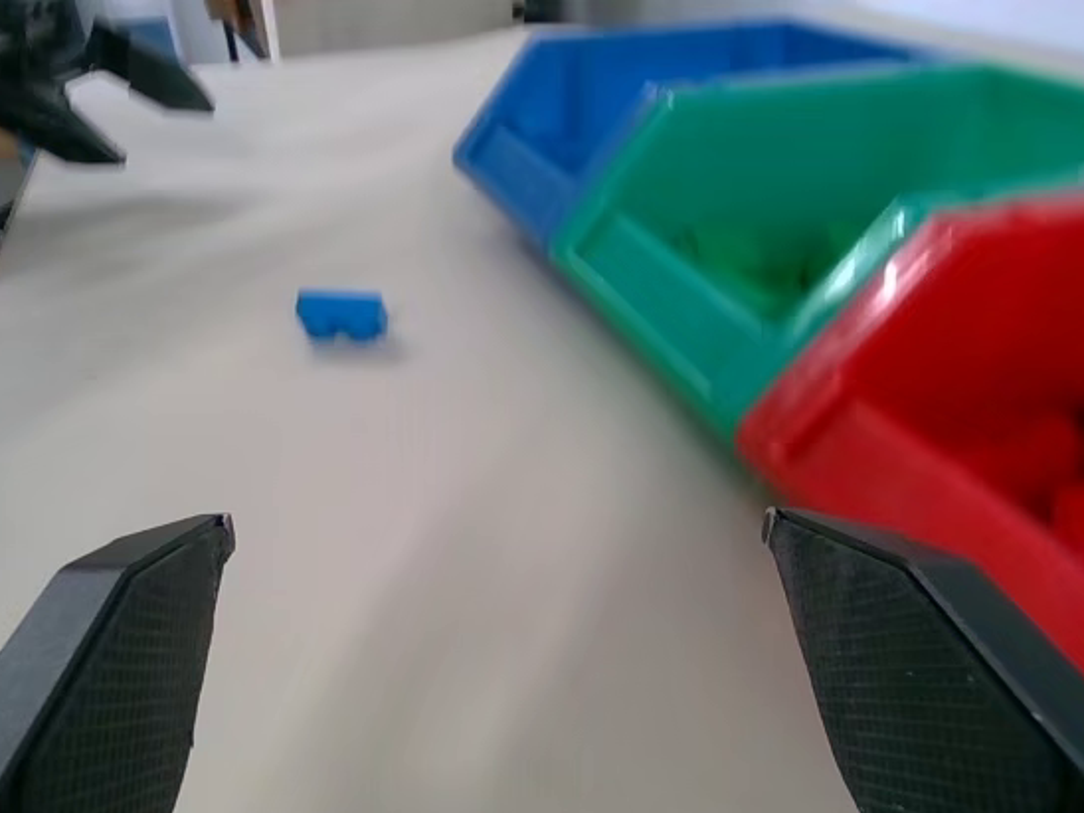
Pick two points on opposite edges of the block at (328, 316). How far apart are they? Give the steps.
Real size: about 3.3 cm
Edges: (297, 316), (386, 316)
Size in the image = 386 - 297 = 89 px
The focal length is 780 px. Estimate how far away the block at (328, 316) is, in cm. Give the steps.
Distance from the camera = focal length * real size / size in the image = 780 * 3.3 / 89 = 28.9 cm
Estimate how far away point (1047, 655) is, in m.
0.06
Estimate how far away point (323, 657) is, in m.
0.18
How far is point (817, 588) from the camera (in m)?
0.09
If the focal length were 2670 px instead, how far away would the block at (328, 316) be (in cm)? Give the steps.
Distance from the camera = focal length * real size / size in the image = 2670 * 3.3 / 89 = 99.0 cm
